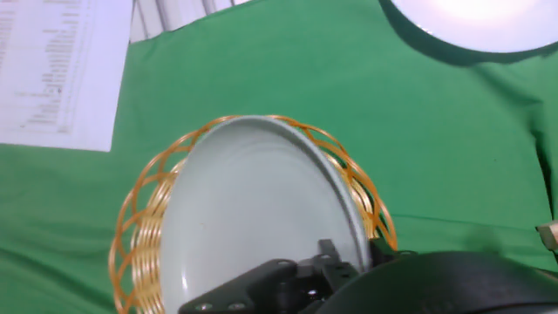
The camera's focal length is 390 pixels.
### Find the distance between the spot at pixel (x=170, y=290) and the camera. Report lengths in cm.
It's about 23.2 centimeters away.

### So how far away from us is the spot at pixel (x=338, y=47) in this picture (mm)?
The spot at pixel (x=338, y=47) sits about 365 millimeters away.

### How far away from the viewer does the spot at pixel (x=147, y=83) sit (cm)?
Roughly 38.3 centimeters from the viewpoint.

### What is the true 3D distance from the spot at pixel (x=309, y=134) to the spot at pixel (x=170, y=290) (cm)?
I'd say 16.2 centimeters.

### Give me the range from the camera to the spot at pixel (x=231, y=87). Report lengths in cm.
Estimated at 37.1 centimeters.

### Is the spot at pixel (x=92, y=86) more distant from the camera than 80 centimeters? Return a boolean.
false

